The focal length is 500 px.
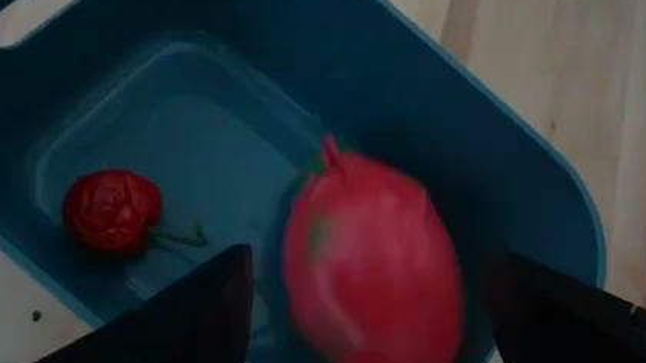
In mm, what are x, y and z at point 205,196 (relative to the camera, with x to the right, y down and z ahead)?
(-38, 5, 160)

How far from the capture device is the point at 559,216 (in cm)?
13.3

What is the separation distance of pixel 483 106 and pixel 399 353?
0.223 ft

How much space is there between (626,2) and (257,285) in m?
0.226

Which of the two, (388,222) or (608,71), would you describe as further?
(608,71)

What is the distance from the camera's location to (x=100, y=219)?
0.135 metres

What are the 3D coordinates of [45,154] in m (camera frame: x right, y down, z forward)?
(-0.082, -0.008, 0.147)

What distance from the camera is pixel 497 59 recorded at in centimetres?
21.2

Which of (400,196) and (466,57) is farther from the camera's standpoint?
(466,57)

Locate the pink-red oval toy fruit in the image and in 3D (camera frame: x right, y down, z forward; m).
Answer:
(376,280), at (0.014, 0.025, 0.127)

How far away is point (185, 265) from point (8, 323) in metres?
0.050

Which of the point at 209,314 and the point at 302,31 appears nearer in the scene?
the point at 209,314

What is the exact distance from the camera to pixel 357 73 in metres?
0.150

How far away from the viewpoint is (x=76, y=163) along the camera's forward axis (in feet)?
0.494

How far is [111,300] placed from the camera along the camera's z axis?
136 mm

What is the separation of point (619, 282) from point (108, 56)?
0.674 feet

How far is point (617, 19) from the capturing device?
0.784 ft

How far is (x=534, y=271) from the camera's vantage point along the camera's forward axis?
8.9 cm
